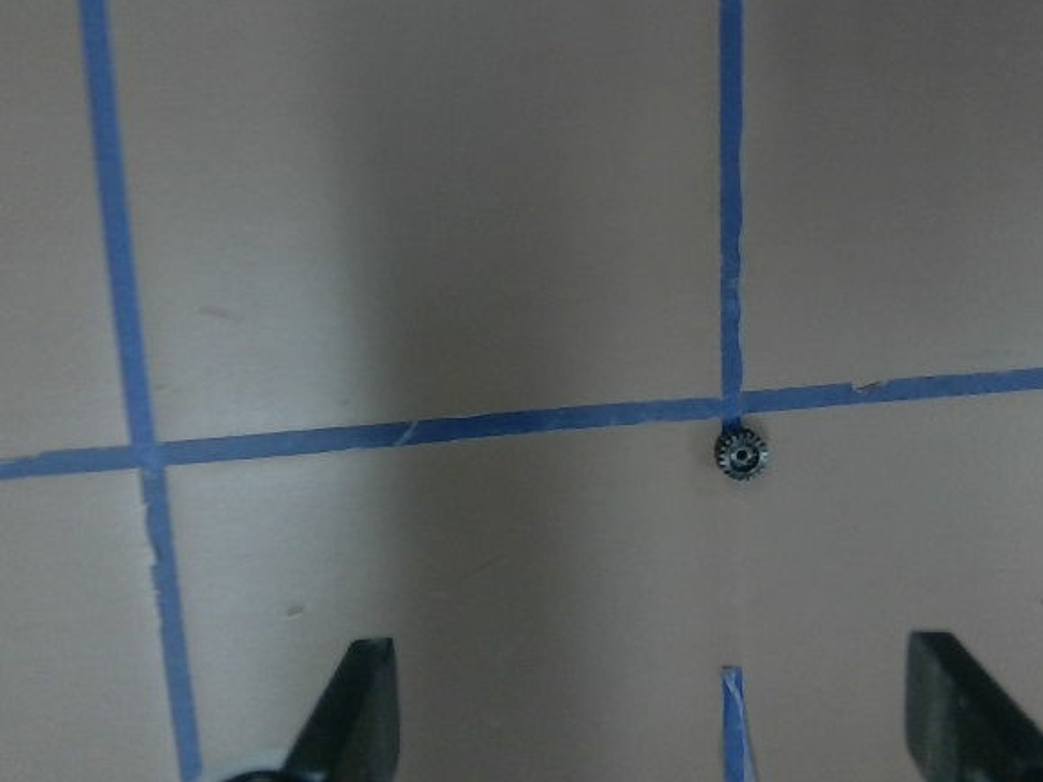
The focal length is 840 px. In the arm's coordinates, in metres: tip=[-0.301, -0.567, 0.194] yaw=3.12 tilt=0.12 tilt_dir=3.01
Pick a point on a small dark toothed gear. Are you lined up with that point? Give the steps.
Small dark toothed gear: at (743, 449)
Where the gripper would land: (558, 429)
Error right in the picture ≈ 0.080 m
Error up in the picture ≈ -0.012 m
Picture right, in the arm's axes = (cos(yaw), sin(yaw)) = (cos(3.12), sin(3.12)) = (-1.000, 0.022)
Picture up, in the arm's axes = (-sin(yaw), cos(yaw)) = (-0.022, -1.000)
Move = error right × picture right + error up × picture up = 0.080 × (-1.000, 0.022) + (-0.012) × (-0.022, -1.000) = (-0.080, 0.014) m
New position = tip + move = (-0.301, -0.567) + (-0.080, 0.014) = (-0.381, -0.553) m
Distance to move = √((-0.080)² + 0.014²) = 0.081 m
Lined up (within 0.02 m)? 0.081 ≥ 0.02, so no
